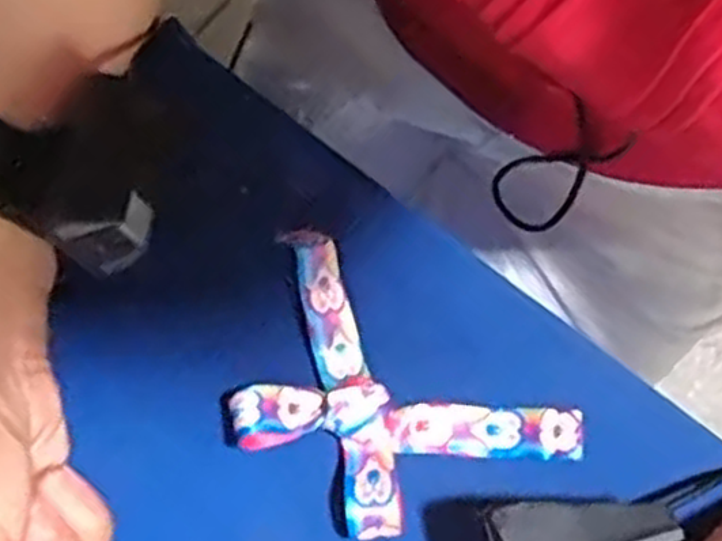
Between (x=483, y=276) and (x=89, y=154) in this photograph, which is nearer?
(x=89, y=154)

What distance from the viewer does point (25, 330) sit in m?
0.314

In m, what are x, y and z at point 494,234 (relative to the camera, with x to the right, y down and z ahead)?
(0.077, -0.021, 0.556)

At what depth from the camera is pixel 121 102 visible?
355mm

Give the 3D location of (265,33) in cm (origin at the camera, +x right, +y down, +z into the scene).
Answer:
(-5.9, -14.6, 59.2)

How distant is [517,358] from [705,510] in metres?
0.091

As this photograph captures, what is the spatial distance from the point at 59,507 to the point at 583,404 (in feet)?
0.664

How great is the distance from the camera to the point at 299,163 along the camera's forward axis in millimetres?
391

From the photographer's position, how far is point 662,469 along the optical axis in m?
0.373

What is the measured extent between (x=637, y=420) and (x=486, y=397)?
0.200 feet

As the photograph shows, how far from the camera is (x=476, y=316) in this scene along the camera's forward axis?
0.395 meters

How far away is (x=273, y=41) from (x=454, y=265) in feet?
0.823

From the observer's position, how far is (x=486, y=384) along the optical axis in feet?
1.254

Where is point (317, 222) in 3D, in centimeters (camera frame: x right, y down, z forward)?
(-1.8, -2.0, 39.2)

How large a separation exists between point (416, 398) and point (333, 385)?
33mm

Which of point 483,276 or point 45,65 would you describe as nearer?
point 45,65

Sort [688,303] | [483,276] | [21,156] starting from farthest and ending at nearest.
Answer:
[688,303]
[483,276]
[21,156]

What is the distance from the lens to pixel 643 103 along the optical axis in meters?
0.334

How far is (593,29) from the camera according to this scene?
32.4 centimetres

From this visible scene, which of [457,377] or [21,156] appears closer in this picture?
[21,156]

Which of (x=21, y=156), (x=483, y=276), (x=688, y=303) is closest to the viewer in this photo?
(x=21, y=156)

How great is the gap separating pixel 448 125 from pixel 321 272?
19.7cm

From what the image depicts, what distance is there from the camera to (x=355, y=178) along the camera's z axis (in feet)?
1.308
